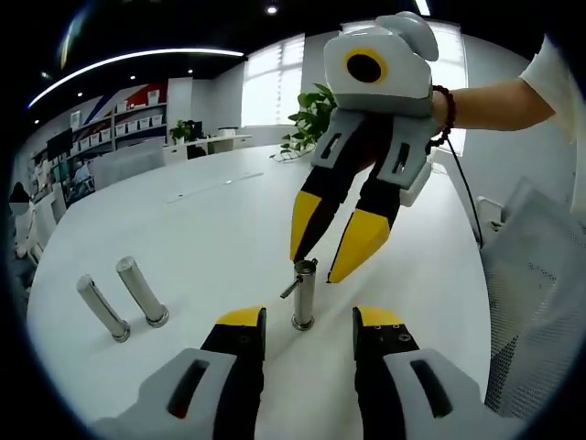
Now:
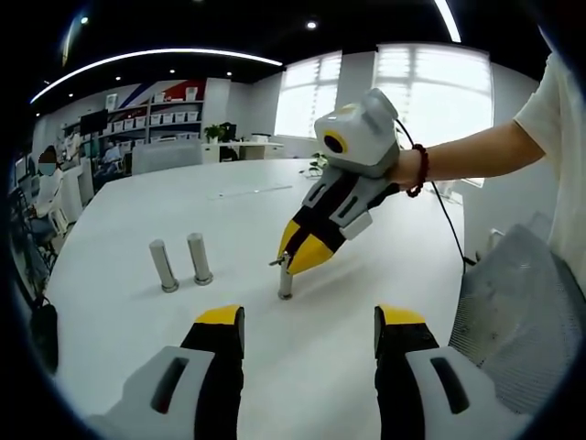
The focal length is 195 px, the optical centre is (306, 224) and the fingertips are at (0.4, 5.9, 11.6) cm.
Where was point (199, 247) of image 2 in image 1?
[133, 277]
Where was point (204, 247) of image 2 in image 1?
[143, 276]
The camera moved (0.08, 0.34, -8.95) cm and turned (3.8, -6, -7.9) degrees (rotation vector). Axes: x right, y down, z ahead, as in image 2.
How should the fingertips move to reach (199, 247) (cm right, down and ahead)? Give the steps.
In image 1: (133, 277)
Lens distortion: too large to triangulate
Estimated depth ≈ 19.7 cm
Right of the camera ≈ -12.2 cm
Down from the camera ≈ 2.6 cm
Offset = (right, down, depth) - fingertips = (-12.2, 2.6, 19.7) - (0.4, 5.9, 11.6) = (-12.6, -3.3, 8.1) cm
Is that point where the fingertips would close? no
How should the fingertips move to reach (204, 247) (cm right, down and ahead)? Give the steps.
In image 1: (143, 276)
Lens distortion: too large to triangulate
Estimated depth ≈ 21.0 cm
Right of the camera ≈ -12.2 cm
Down from the camera ≈ 2.8 cm
Offset = (right, down, depth) - fingertips = (-12.2, 2.8, 21.0) - (0.4, 5.9, 11.6) = (-12.6, -3.1, 9.4) cm
Is that point where the fingertips would close? no
